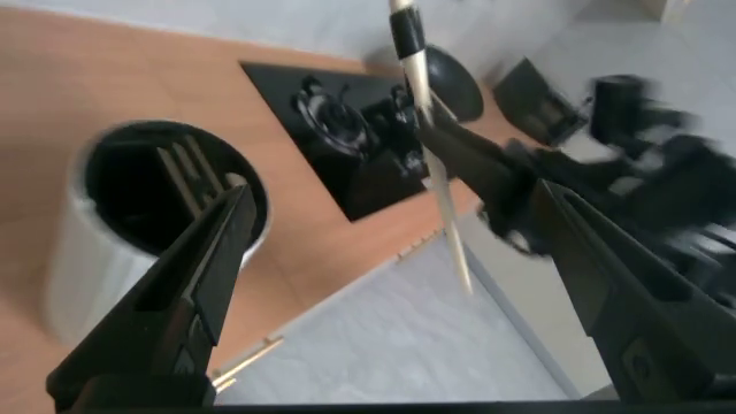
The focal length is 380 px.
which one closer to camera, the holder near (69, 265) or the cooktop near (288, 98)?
The holder

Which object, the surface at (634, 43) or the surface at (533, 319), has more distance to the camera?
The surface at (533, 319)

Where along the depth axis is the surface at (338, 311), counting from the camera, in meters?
1.57 m

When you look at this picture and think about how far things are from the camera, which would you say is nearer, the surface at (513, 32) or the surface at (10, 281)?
The surface at (10, 281)

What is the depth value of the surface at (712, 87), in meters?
1.45 m

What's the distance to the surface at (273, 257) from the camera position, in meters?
0.53 m

